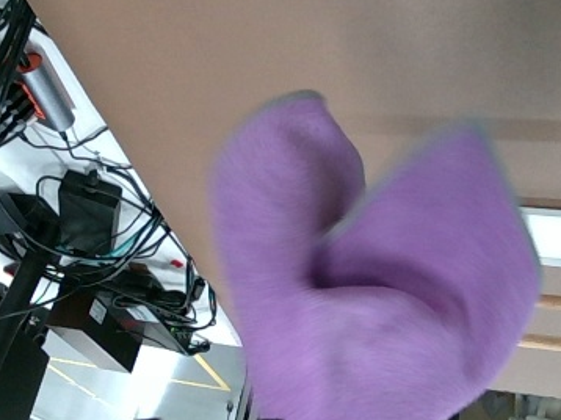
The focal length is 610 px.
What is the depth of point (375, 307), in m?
0.287
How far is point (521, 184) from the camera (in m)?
0.612
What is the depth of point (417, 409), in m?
0.293
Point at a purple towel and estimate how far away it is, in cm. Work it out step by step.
Pixel: (383, 303)
Opposite edges: (235, 313), (528, 240)
Size in the image = √((528 − 235)² + (313 − 240)²) = 302 px
True size ≈ 14.9 cm
Distance = focal length × true size / size in the image = 610 × 14.9 / 302 = 30.1 cm
